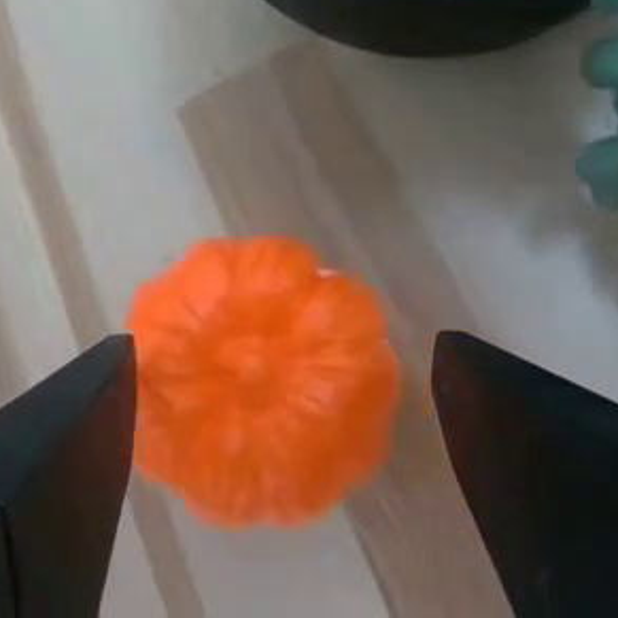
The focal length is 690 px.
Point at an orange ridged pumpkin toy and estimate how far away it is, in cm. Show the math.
Position in the image: (268, 366)
Edges: (256, 239), (274, 523)
Size in the image = sqrt((274 - 256)^2 + (523 - 239)^2) = 285 px
True size: about 4.7 cm
Distance from the camera = focal length * true size / size in the image = 690 * 4.7 / 285 = 11.4 cm
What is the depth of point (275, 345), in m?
0.114
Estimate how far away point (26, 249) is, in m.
0.174
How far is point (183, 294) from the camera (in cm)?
11.9
